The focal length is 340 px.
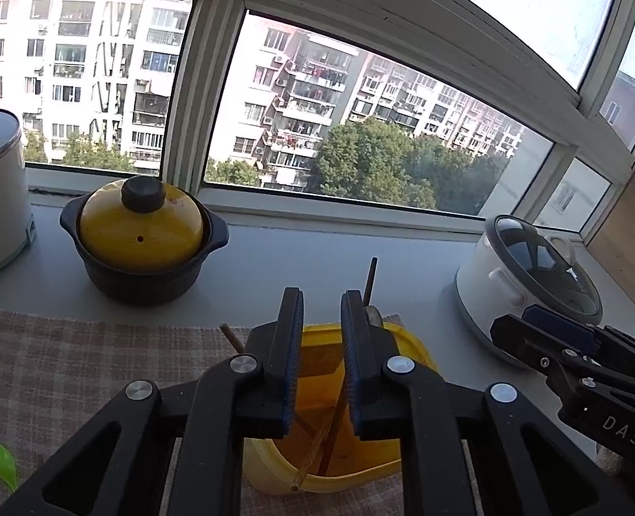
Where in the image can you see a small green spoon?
[4, 466]

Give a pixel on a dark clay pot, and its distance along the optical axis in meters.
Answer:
(143, 240), 0.305 meters

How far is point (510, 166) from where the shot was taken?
29.39 inches

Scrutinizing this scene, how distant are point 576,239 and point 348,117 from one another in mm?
1266

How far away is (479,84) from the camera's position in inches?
19.32

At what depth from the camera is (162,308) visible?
363mm

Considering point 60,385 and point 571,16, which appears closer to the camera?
point 60,385

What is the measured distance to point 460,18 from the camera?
0.372m

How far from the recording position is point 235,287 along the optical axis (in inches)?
16.99

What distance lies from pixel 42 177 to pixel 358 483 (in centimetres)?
56.8

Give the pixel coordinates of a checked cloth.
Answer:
(17,378)

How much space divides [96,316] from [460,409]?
0.372 m

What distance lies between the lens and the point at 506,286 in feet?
1.388

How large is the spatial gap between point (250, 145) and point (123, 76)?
0.230 m

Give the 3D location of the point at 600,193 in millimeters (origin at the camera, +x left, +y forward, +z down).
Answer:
(-1226, 1070, -231)

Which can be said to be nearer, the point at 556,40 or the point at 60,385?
the point at 60,385

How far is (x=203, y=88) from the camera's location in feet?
1.235

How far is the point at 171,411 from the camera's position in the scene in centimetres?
6.9

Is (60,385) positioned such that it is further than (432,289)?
No

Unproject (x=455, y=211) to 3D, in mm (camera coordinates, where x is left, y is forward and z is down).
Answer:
(-347, 798, -109)
